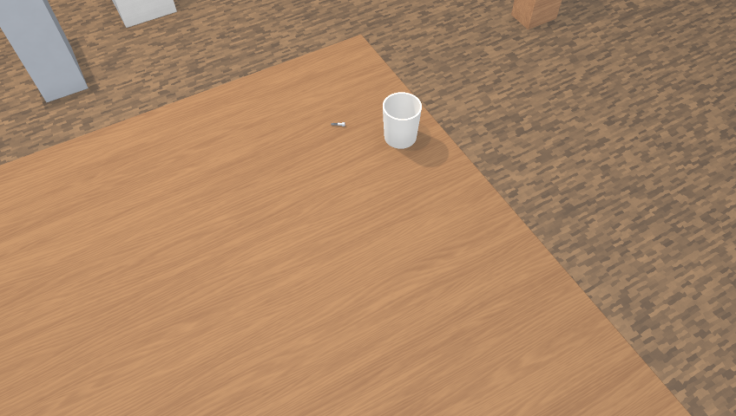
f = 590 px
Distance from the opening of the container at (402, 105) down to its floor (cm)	7.6 cm
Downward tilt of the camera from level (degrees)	54 degrees
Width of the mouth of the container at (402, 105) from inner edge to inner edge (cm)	6.2 cm
